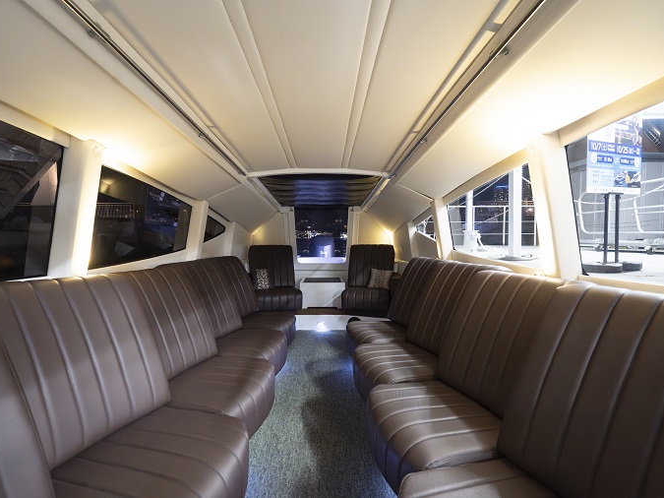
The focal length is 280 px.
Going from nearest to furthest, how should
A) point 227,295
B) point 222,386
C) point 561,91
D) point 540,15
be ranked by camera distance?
point 540,15
point 561,91
point 222,386
point 227,295

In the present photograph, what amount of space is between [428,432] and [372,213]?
14.7 feet

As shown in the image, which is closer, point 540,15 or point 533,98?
point 540,15

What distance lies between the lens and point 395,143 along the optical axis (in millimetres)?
2487

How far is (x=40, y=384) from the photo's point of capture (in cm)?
104

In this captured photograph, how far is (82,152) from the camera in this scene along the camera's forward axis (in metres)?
1.69

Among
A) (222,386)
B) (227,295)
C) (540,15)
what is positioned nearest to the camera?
(540,15)

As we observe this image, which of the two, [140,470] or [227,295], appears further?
[227,295]

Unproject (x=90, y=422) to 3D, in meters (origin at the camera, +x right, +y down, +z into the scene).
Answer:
(-1.01, 0.72, 1.16)

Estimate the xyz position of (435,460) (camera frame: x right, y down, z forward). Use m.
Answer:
(0.42, 0.86, 1.15)

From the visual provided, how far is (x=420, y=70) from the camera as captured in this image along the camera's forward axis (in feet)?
4.69

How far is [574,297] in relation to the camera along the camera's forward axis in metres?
1.17

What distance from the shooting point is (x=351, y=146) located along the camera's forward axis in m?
2.61

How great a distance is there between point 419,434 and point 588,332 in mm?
807

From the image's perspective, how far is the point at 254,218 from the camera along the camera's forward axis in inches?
195

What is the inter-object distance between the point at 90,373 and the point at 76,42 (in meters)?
1.32

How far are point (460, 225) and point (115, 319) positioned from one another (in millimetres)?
3622

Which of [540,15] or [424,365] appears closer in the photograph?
[540,15]

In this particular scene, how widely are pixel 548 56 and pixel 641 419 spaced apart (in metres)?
1.27

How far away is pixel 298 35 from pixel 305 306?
172 inches

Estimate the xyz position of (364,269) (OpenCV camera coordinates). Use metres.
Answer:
(0.58, 0.36, 5.02)

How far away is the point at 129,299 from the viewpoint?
1518mm

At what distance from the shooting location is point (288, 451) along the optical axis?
1.88 metres
